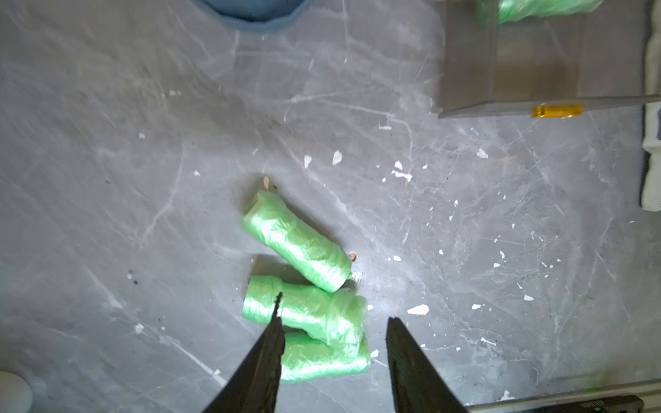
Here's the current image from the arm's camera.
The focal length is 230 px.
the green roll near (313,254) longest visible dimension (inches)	4.2
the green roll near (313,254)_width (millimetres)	34
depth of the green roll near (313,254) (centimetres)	20.2
